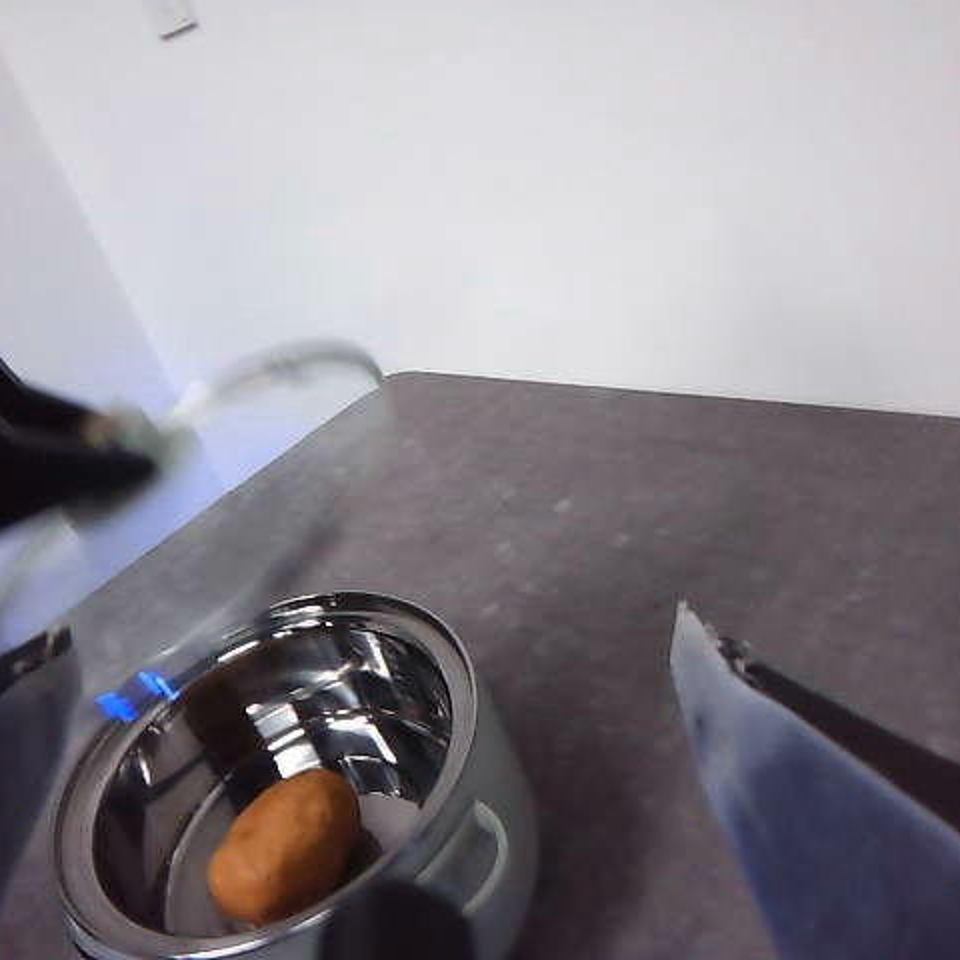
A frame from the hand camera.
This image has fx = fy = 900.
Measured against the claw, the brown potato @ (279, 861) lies left.
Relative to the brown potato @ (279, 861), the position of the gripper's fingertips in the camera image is higher.
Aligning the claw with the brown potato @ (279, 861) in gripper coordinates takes 5 cm to the left and 27 cm down.
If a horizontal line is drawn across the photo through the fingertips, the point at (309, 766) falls below it.
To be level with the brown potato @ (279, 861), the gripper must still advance 24 cm.
